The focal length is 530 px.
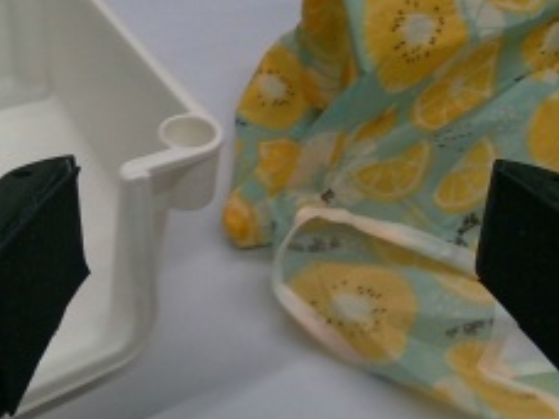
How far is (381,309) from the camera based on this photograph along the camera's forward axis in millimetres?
199

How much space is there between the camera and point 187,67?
339mm

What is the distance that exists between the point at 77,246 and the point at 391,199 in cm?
14.0

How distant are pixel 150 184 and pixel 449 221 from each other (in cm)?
12.3

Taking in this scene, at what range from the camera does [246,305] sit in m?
0.218

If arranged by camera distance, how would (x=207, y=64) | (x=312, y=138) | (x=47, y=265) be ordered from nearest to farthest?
1. (x=47, y=265)
2. (x=312, y=138)
3. (x=207, y=64)

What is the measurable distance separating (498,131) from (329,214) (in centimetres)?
7.9

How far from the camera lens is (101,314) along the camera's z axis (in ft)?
0.649

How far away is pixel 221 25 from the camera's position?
0.386 m

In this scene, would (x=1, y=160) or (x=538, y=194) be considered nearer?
(x=538, y=194)

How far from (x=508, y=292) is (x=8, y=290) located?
83 millimetres

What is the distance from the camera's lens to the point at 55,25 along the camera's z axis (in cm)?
25.4

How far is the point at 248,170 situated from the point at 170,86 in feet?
0.236

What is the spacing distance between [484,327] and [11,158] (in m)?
0.220

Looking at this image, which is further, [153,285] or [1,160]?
[1,160]

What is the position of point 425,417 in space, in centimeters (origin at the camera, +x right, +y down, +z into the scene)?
(5.2, 7.5, 19.8)

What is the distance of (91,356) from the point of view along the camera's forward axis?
0.524 feet

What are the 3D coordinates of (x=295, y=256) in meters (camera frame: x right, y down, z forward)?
(0.006, 0.018, 0.206)

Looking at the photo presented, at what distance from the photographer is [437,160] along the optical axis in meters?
0.217

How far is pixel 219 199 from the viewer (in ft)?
0.845

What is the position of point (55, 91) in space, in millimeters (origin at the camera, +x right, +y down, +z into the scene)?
(-124, -65, 283)

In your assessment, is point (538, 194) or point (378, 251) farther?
point (378, 251)

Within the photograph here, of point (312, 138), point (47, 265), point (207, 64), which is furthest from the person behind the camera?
point (207, 64)
